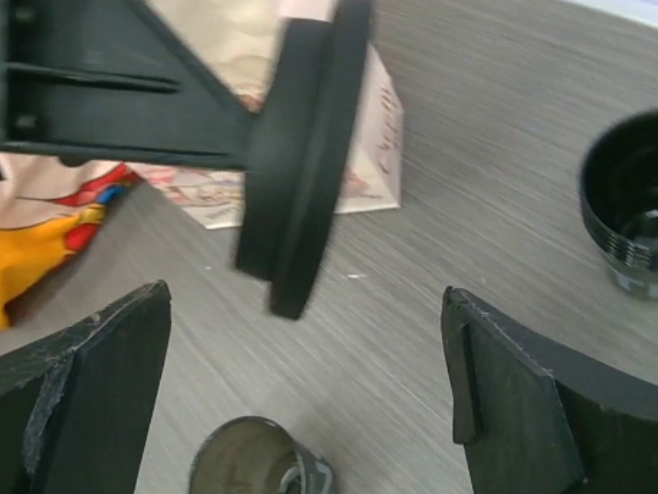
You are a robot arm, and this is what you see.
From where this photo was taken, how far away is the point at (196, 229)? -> 599 mm
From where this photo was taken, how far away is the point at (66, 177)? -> 602 mm
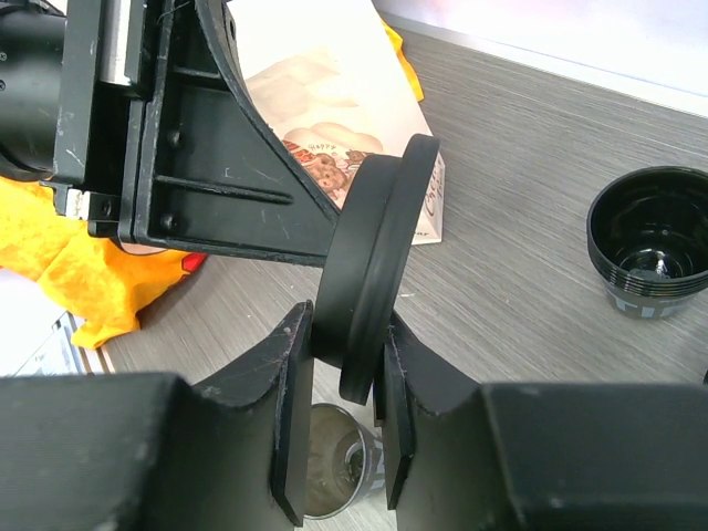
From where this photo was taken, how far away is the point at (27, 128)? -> 145 mm
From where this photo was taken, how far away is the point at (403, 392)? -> 81 mm
